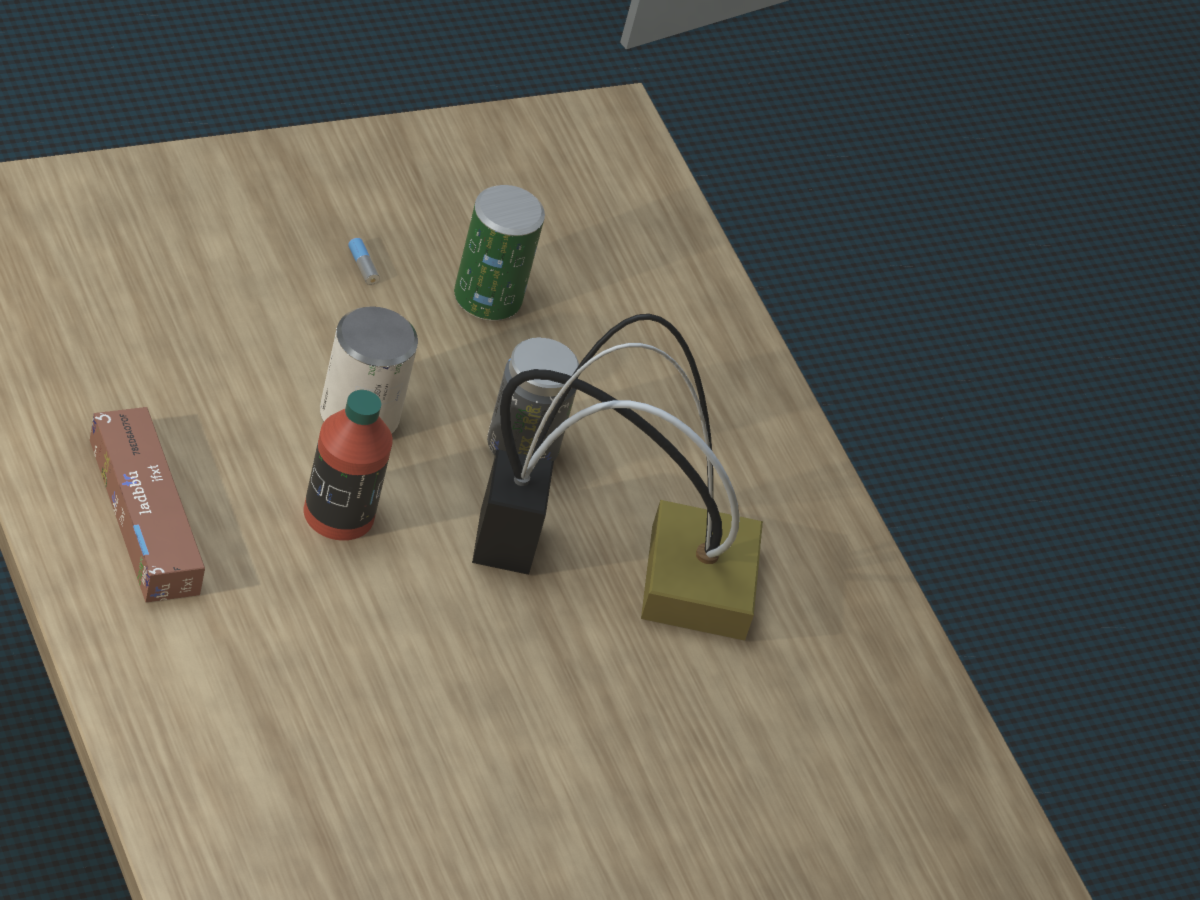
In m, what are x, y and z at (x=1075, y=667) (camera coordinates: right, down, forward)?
(0.541, 0.247, 4.521)

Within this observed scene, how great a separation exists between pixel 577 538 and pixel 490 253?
0.292 metres

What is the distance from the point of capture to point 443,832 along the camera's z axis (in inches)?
131.36

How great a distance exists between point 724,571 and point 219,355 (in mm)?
513

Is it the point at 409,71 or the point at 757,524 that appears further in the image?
the point at 409,71

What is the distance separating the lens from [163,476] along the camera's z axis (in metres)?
3.493

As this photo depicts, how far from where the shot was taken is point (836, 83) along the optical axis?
5129 mm

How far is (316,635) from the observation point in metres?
3.454

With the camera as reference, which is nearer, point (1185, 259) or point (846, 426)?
point (846, 426)

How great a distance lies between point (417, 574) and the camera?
352.5 centimetres

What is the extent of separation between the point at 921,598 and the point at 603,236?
0.510 meters

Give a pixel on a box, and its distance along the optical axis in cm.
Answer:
[147,504], 346.7 cm

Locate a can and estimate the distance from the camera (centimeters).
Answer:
(499, 252), 368.8 centimeters

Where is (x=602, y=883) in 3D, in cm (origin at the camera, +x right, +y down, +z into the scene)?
(0.2, 36.3, 333.4)

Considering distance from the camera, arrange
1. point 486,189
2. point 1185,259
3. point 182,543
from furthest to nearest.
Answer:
point 1185,259 → point 486,189 → point 182,543

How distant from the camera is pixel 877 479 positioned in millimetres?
4661

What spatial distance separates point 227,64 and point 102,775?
1782mm

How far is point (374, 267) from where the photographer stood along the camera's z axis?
3758mm

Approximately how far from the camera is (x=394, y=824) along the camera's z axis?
3.332 metres
